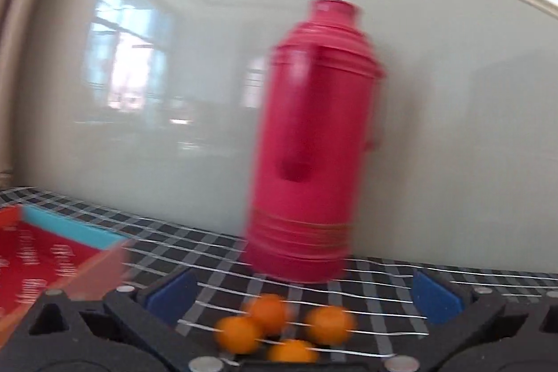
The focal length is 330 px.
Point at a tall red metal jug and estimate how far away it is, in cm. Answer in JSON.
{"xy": [324, 71], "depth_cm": 34.2}
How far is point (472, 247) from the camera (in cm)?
52.5
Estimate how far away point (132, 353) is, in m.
0.055
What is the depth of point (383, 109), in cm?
49.8
